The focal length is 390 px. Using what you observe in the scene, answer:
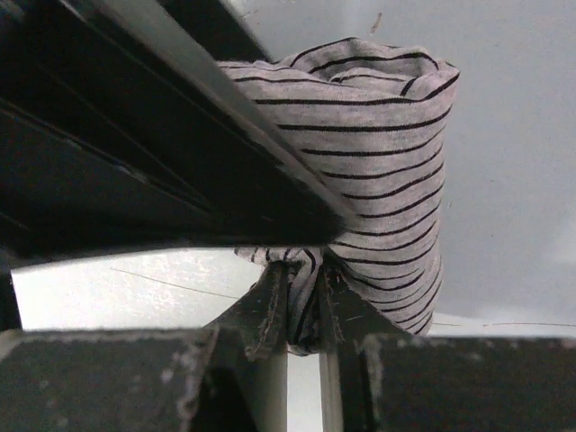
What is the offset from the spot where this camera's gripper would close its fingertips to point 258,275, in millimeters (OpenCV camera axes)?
(-21, 11, 39)

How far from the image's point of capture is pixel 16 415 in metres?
0.03

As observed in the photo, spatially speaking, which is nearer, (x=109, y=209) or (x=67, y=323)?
(x=109, y=209)

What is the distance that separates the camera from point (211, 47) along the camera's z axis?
0.445 feet

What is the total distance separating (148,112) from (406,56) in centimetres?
6.8

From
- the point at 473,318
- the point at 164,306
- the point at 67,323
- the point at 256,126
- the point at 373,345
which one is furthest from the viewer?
the point at 67,323

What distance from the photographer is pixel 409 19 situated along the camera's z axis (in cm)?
13.5

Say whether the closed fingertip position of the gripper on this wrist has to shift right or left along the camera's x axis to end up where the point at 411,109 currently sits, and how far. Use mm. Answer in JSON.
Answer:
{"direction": "right", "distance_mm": 22}

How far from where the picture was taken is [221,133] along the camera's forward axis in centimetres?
7.5

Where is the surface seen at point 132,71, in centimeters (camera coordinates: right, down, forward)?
(-2.5, -2.4, 6.4)

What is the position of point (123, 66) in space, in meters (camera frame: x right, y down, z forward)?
(-0.027, -0.024, 0.064)

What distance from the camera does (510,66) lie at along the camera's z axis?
0.13m

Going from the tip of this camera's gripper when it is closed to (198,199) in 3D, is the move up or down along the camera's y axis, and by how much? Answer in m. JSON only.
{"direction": "up", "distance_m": 0.021}

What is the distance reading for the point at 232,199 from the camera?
8.6 cm

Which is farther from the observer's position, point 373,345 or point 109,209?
point 109,209

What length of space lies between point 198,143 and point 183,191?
12mm

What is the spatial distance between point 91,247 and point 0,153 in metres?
0.03

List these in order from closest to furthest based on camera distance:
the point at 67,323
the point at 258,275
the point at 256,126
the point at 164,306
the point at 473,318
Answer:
1. the point at 256,126
2. the point at 473,318
3. the point at 258,275
4. the point at 164,306
5. the point at 67,323

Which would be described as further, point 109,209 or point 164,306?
point 164,306

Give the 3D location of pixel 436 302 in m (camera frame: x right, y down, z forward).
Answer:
(0.056, 0.033, 0.142)

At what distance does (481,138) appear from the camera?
0.14 m

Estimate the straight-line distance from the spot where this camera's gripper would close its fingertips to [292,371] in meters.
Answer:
0.07

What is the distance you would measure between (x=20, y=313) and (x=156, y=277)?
140mm

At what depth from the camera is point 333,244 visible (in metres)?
0.11

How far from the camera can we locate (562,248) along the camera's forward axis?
132 mm

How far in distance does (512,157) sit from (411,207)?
0.187ft

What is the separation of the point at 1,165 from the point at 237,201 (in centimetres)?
4.3
